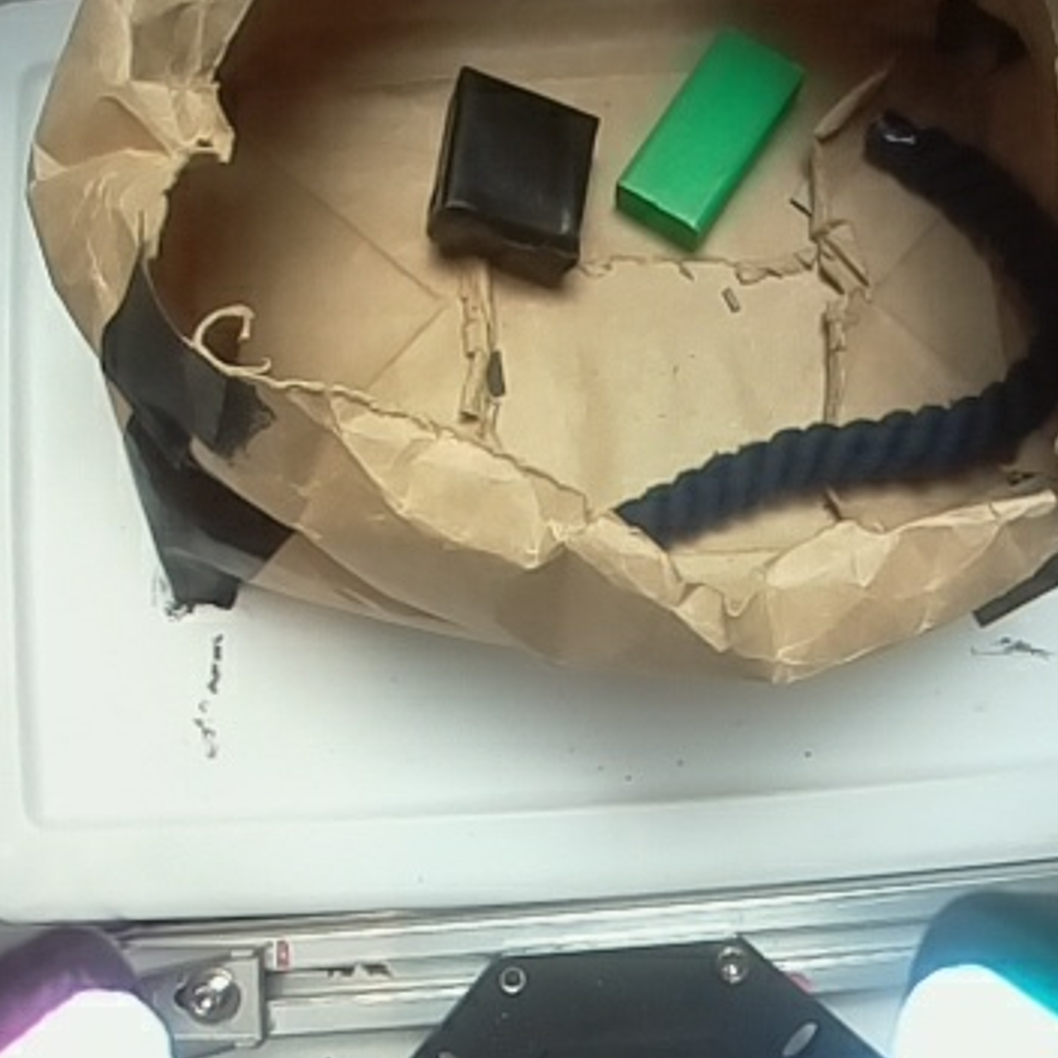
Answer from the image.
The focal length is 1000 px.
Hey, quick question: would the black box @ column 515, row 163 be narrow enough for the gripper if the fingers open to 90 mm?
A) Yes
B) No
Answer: A)
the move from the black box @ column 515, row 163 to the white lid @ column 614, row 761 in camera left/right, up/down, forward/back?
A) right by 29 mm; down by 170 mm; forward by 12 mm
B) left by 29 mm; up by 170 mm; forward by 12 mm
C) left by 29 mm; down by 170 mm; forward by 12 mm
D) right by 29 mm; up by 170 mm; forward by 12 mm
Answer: A)
